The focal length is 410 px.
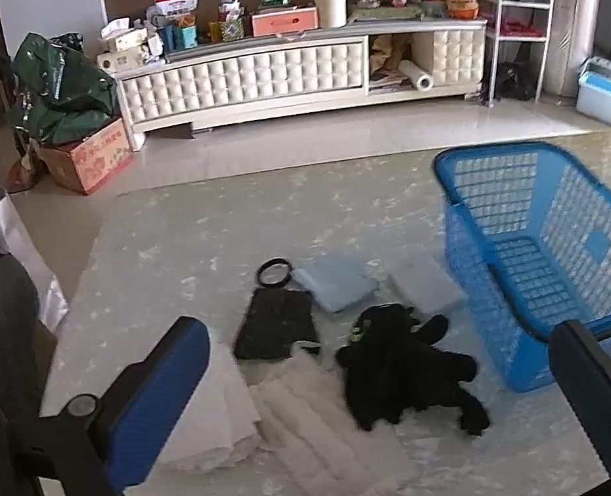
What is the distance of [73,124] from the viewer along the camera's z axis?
1375 mm

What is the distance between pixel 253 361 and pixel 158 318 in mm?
136

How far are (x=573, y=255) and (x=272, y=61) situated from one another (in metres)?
1.473

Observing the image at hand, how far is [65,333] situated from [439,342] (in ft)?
1.466

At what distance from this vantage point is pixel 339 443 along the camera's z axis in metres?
0.307

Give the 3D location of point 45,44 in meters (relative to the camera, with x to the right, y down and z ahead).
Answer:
(-1.142, -0.783, 1.269)

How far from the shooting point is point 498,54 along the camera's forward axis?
166.8 cm

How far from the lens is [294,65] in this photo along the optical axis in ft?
5.151

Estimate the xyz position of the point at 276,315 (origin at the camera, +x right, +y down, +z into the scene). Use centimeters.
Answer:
(-3.2, 7.2, 42.8)

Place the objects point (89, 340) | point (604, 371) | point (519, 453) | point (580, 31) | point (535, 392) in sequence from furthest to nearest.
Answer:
point (580, 31)
point (89, 340)
point (535, 392)
point (519, 453)
point (604, 371)

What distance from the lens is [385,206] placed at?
559 mm

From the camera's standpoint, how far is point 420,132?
5.205 ft

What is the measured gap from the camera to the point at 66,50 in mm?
1338

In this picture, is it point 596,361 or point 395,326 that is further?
point 395,326

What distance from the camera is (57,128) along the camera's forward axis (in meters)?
1.357

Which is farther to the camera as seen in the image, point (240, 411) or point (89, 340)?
point (89, 340)

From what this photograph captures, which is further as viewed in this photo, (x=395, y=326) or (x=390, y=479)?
(x=395, y=326)

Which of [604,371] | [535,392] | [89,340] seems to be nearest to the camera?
[604,371]

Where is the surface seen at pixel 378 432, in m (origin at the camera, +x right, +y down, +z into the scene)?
(0.057, 0.163, 0.323)

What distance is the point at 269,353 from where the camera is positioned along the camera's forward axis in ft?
1.294

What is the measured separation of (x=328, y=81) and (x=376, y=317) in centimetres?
150.5

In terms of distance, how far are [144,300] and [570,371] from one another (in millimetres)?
477

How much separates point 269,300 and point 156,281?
164 mm
